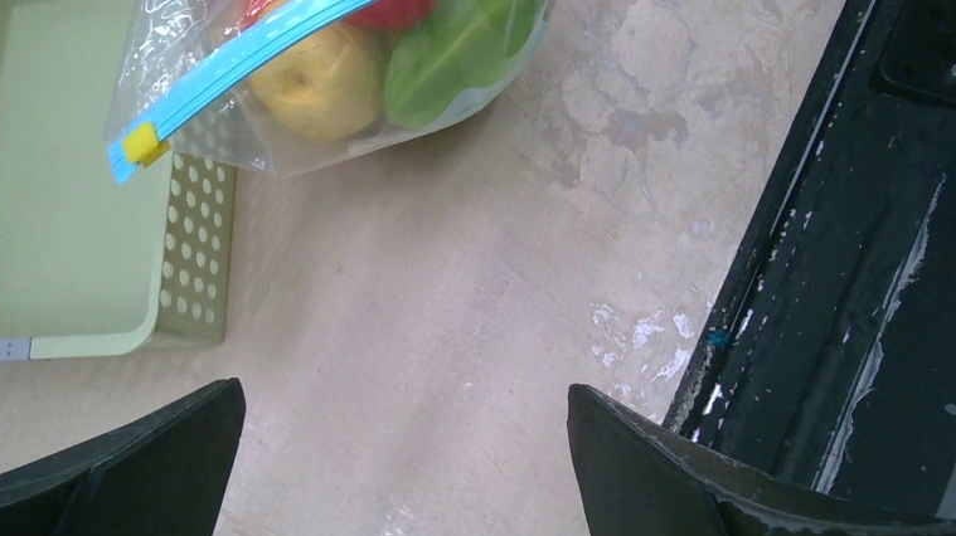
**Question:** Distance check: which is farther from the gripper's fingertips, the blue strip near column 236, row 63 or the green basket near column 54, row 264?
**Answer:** The green basket.

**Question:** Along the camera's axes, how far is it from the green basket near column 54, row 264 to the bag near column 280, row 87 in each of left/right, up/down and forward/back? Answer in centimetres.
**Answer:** 18 centimeters to the right / 7 centimeters up / 12 centimeters back.

